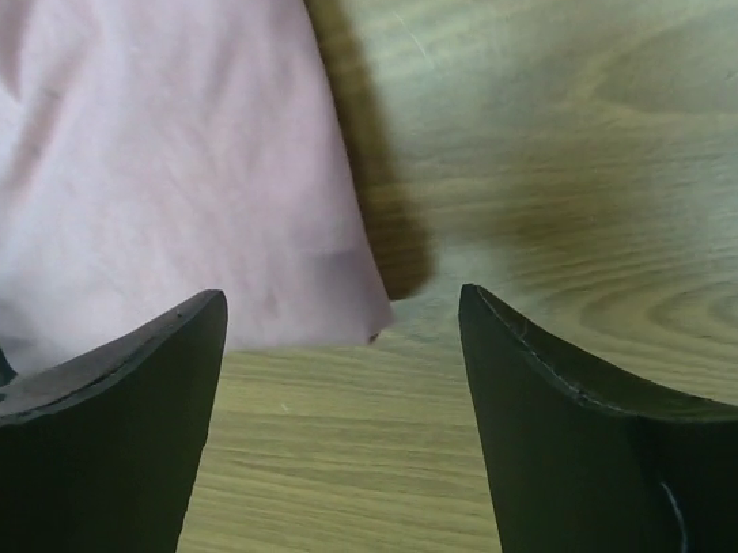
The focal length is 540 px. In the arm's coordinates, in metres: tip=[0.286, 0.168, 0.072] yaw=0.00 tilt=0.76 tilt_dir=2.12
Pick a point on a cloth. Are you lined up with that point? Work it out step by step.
Cloth: at (132, 139)
Going straight down, the gripper lands at: (405, 254)
Error right in the picture ~ -0.107 m
Error up in the picture ~ 0.039 m
Picture right, in the arm's axes = (cos(yaw), sin(yaw)) = (cos(0.00), sin(0.00)) = (1.000, 0.000)
Picture up, in the arm's axes = (-sin(yaw), cos(yaw)) = (0.000, 1.000)
Move = error right * picture right + error up * picture up = -0.107 * (1.000, 0.000) + 0.039 * (0.000, 1.000) = (-0.107, 0.039) m
Target = tip + move = (0.286, 0.168) + (-0.107, 0.039) = (0.179, 0.207) m
Distance to move = sqrt((-0.107)**2 + 0.039**2) = 0.114 m
Lined up (within 0.02 m)? 0.114 >= 0.02, so no
